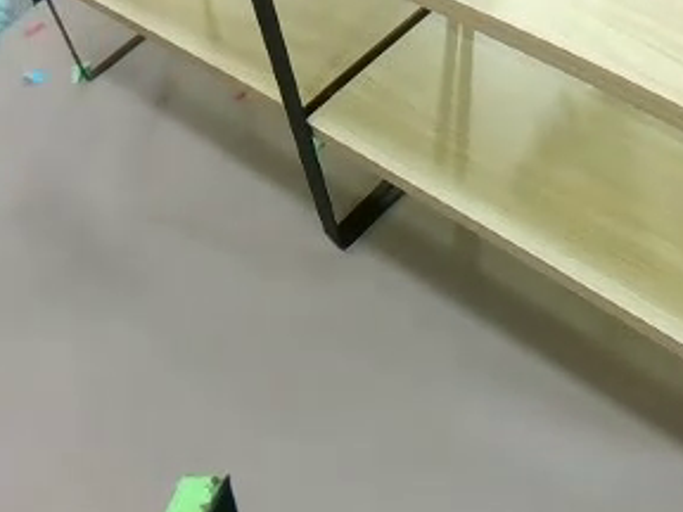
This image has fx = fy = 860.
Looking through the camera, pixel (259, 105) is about 34.9 inches away.
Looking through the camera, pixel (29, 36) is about 41.2 inches away.
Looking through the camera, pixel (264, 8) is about 21.6 inches away.
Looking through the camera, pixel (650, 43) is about 14.7 inches away.
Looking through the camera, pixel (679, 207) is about 21.1 inches away.
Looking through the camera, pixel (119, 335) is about 29.6 inches away.
